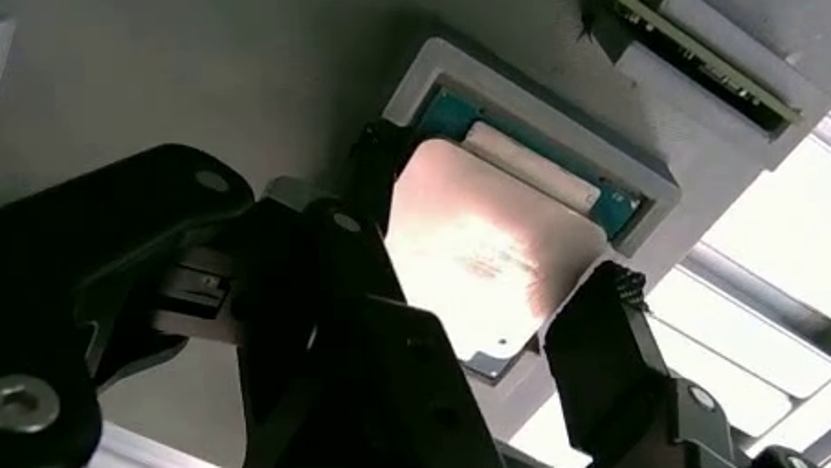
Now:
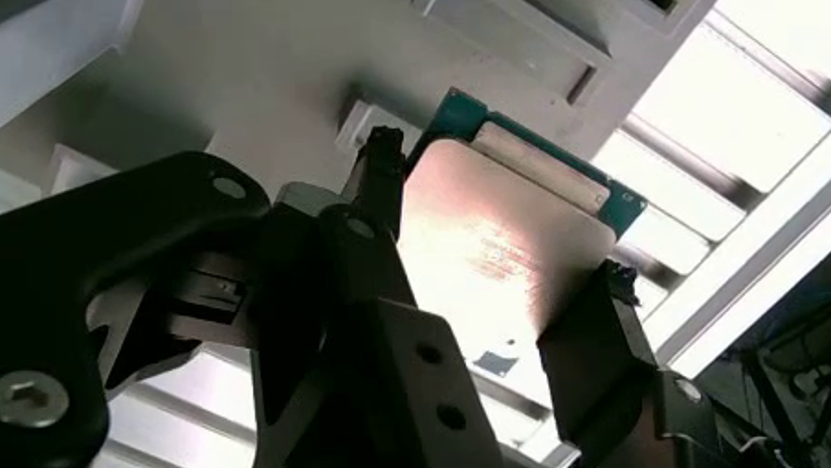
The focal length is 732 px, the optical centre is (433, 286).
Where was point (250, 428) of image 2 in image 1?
out of view
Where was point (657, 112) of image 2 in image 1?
[729, 241]
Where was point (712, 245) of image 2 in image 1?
[790, 399]
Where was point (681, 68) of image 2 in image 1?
[767, 186]
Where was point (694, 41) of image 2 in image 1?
[793, 157]
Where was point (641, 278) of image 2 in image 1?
hidden
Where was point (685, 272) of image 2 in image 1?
[752, 430]
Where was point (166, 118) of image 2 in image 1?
hidden
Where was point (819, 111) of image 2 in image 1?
out of view
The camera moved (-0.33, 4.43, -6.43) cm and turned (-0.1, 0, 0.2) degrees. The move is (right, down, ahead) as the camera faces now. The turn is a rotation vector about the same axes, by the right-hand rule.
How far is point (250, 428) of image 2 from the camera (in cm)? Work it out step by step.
Match in image 1: out of view, so can't triangulate
Estimated depth ≈ 31.5 cm
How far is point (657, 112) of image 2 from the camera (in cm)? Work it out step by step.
Match in image 1: (729, 241)
Lens distortion: small
With the camera's turn undone = (729, 241) rotated by (0.1, 0, -0.2) degrees = (729, 239)
Disparity in y = 239 - 112 = 127 px
Pixels from centre = 239 - 286 = -47 px
Depth = (focal length × move down - pixels from centre × move ahead) / disparity = (732 × 4.43 - (-47) × (-6.43)) / 127 = (3242.76 - 302.21) / 127 = 2940.55 / 127 = 23.2 cm
